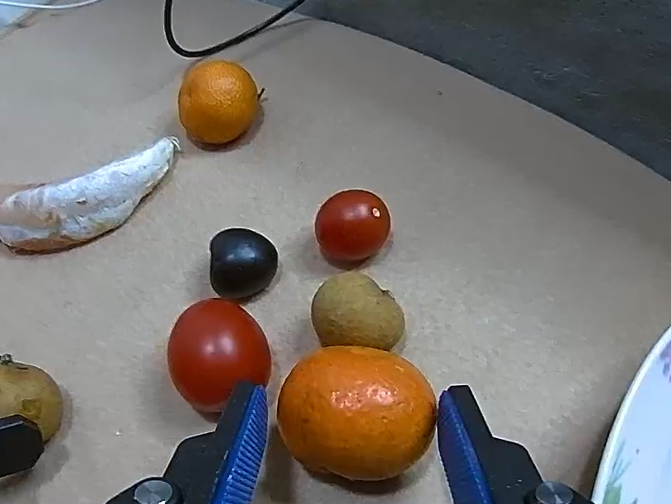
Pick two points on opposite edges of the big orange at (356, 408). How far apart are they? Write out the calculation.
Physical size ≈ 3.3 cm
Opposite edges: (343, 476), (369, 348)
Apparent size = √((369 - 343)² + (476 - 348)²) = 131 px
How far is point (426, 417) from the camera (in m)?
0.119
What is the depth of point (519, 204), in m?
0.187
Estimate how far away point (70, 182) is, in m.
0.174
